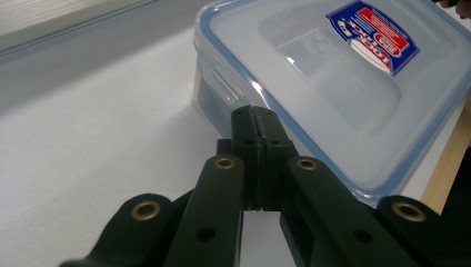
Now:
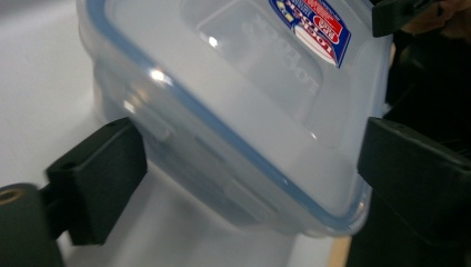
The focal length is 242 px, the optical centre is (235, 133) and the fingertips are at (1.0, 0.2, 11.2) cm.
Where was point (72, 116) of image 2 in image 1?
[178, 103]
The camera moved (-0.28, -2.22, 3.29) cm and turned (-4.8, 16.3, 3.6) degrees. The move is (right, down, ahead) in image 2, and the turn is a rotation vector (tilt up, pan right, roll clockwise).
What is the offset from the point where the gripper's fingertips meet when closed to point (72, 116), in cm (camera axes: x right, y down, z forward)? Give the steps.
In image 1: (178, 103)
Lens distortion: small
Without the rotation = (178, 103) rotated by (4.8, -16.3, -3.6) degrees = (93, 84)
Shift in y = 84 - 116 = -32 px
Pixels from centre = 84 - 133 = -49 px
Depth = (focal length * move down - pixels from centre * move ahead) / shift = (242 * (-2.22) - (-49) * 3.29) / (-32) = (-537.24 - (-161.21)) / (-32) = -376.03 / (-32) = 11.8 cm
Right of the camera = (x - centre x) * depth / focal length = (72 - 235) * 11.8 / 242 = -7.9 cm
Down from the camera = (y - centre y) * depth / focal length = (116 - 133) * 11.8 / 242 = -0.8 cm
Offset = (right, down, depth) - fingertips = (-7.9, -0.8, 11.8) - (1.0, 0.2, 11.2) = (-8.9, -1.0, 0.6) cm
Would closing now pinch that exact spot? no
